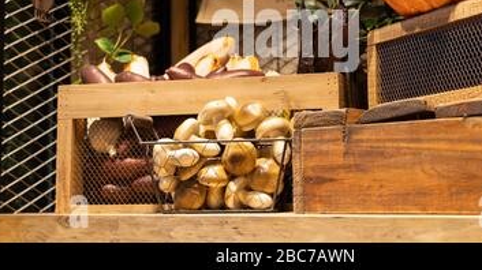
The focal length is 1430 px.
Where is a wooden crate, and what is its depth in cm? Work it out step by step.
Location: (171, 107)
Endpoints: (59, 142), (337, 74)
Size in pixels = √((337 - 59)² + (142 - 74)²) = 286 px
True size ≈ 42.8 cm
Depth = focal length × true size / size in pixels = 1430 × 42.8 / 286 = 214.0 cm
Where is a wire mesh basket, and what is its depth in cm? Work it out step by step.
Location: (212, 171)
Endpoints: (144, 158), (286, 180)
Size in pixels = √((286 - 144)² + (180 - 158)²) = 144 px
True size ≈ 20.2 cm
Depth = focal length × true size / size in pixels = 1430 × 20.2 / 144 = 200.6 cm
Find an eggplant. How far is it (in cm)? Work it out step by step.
Location: (234, 74)
Endpoints: (206, 75), (262, 72)
Size in pixels = √((262 - 206)² + (75 - 72)²) = 56 px
True size ≈ 8.4 cm
Depth = focal length × true size / size in pixels = 1430 × 8.4 / 56 = 214.5 cm
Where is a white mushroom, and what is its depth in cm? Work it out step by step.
Location: (215, 112)
Endpoints: (198, 120), (232, 105)
Size in pixels = √((232 - 198)² + (120 - 105)²) = 37 px
True size ≈ 5.3 cm
Depth = focal length × true size / size in pixels = 1430 × 5.3 / 37 = 204.8 cm
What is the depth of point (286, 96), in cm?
207.3
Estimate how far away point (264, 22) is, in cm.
252.5
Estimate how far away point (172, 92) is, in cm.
213.2
